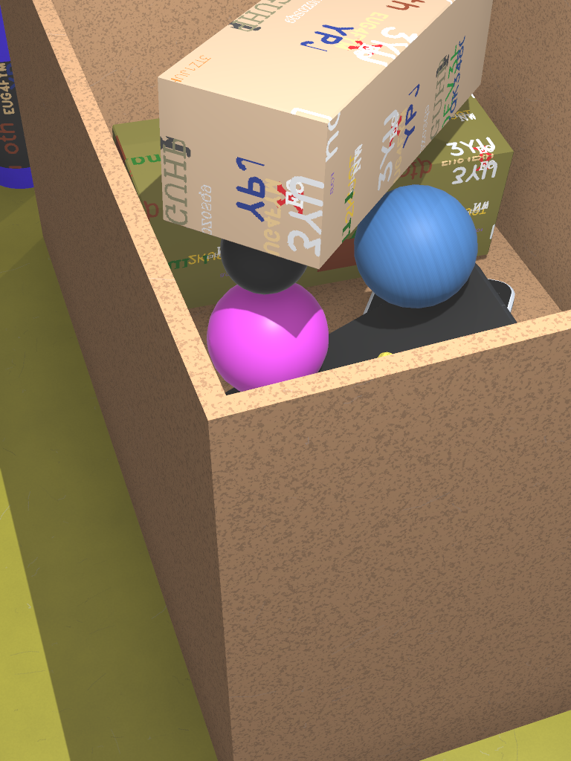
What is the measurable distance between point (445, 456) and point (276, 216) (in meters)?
0.17

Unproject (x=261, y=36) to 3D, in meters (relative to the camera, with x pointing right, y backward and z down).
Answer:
(-0.010, -0.499, -0.142)

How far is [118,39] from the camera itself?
0.64 m

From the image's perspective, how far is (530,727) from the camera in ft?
1.59

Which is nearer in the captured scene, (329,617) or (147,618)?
(329,617)

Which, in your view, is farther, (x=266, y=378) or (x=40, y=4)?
(x=266, y=378)

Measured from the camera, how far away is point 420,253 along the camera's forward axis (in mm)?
531

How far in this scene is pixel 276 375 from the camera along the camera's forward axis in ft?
1.78

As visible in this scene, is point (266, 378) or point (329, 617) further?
point (266, 378)

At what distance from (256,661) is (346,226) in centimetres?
19.5

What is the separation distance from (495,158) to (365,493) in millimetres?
334

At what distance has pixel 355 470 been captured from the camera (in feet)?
1.10

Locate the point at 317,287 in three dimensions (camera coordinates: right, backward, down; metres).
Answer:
(0.018, -0.674, -0.052)

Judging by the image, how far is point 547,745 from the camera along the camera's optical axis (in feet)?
1.57

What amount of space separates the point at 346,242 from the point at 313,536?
0.32 m

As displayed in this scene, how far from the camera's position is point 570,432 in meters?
0.36

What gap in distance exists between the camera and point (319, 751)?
44.1 cm
